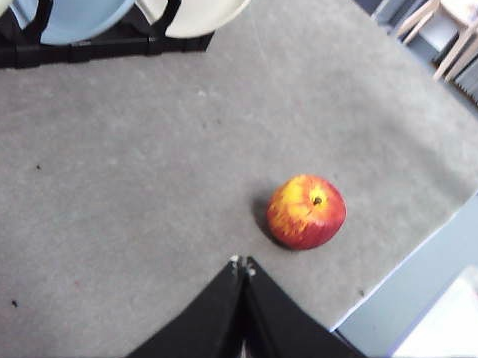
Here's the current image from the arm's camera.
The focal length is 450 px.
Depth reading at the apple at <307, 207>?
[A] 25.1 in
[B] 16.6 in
B
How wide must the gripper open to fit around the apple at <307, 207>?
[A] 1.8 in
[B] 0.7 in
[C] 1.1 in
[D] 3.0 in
D
